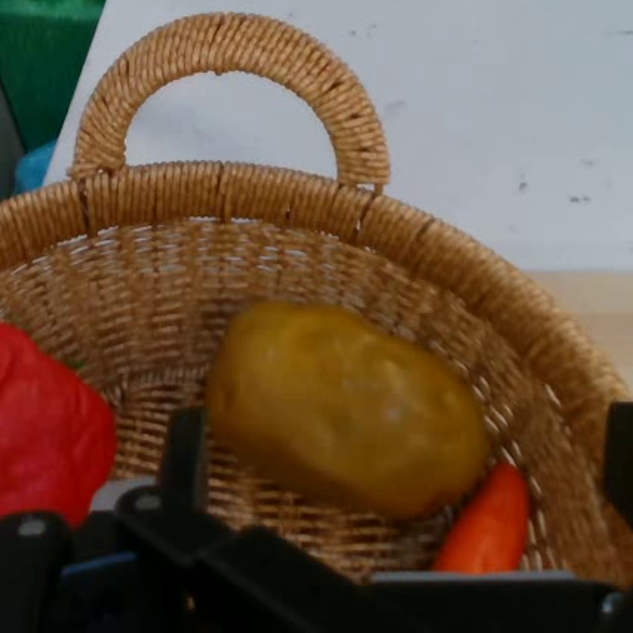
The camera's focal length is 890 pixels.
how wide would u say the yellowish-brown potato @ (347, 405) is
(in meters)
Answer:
0.059 m
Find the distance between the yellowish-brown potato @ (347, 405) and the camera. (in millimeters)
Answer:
271 mm
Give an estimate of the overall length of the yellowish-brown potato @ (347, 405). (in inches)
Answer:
3.5 in
